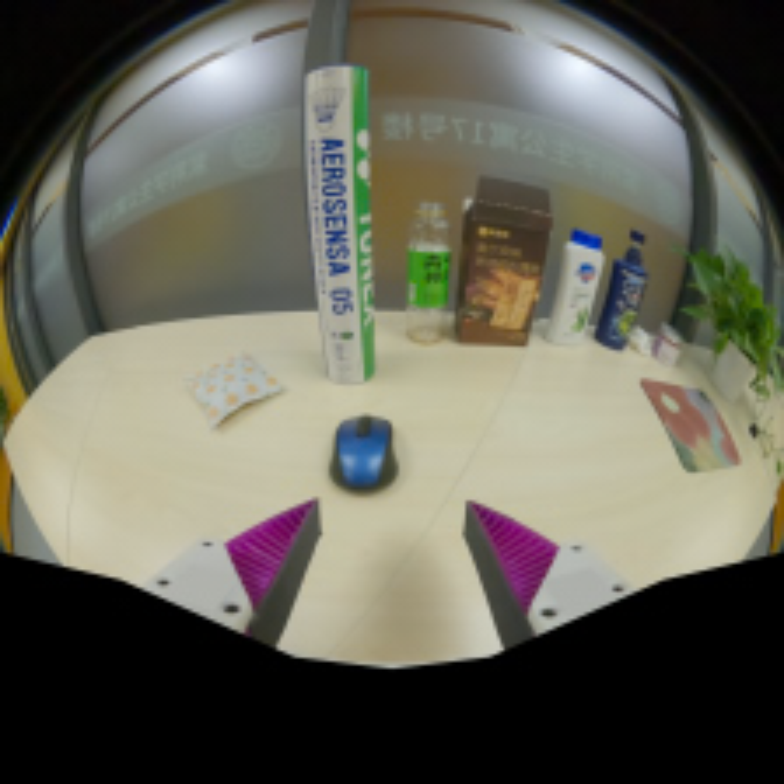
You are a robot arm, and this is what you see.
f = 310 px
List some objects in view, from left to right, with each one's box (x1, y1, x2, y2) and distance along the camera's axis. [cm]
- patterned tissue packet: [186, 354, 284, 427]; 35.3 cm
- white green shuttlecock tube: [304, 66, 374, 385]; 21.6 cm
- blue computer mouse: [329, 416, 399, 490]; 26.1 cm
- brown cardboard box: [455, 178, 553, 346]; 34.8 cm
- white bottle: [546, 231, 606, 346]; 37.8 cm
- dark blue bottle: [595, 231, 648, 350]; 38.1 cm

